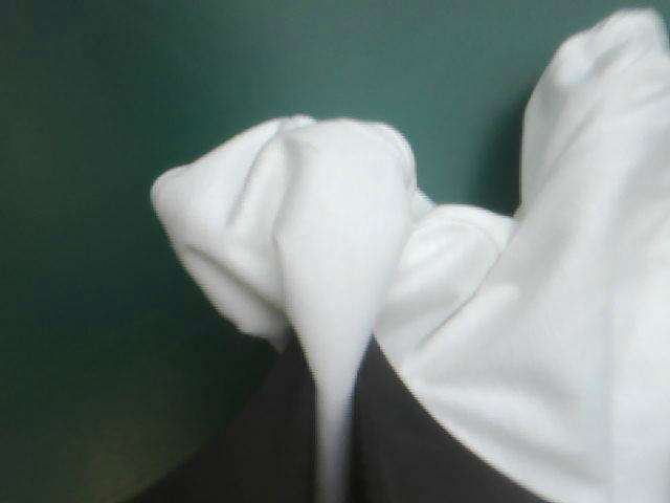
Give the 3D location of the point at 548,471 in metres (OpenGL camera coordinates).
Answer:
(0.057, -0.064, -0.137)

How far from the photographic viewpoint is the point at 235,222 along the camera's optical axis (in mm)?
129

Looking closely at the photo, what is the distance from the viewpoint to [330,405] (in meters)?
0.092

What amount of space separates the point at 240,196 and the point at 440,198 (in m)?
0.091

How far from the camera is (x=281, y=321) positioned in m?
0.127

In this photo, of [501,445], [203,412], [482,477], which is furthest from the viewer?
[203,412]

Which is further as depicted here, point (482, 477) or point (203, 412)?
point (203, 412)

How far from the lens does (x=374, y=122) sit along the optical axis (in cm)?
20.0

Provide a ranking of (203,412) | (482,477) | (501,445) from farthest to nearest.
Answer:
(203,412), (501,445), (482,477)

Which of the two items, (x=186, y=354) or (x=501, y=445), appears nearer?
(x=501, y=445)

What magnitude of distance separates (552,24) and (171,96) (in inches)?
5.95

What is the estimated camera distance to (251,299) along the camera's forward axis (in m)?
0.129

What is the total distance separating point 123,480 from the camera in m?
0.183

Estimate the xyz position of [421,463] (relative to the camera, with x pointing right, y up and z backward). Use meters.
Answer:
(0.012, -0.030, -0.067)

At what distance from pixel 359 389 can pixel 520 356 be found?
0.068 m

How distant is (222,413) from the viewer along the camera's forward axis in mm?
186

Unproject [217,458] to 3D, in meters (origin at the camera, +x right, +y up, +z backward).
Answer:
(-0.015, -0.030, -0.068)

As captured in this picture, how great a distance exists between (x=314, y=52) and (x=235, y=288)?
0.113 m

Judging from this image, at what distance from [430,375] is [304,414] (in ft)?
0.211

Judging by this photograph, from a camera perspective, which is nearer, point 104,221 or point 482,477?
point 482,477

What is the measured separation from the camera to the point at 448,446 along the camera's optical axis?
7.1 centimetres

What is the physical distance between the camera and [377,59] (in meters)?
0.203

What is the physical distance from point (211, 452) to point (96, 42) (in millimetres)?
183
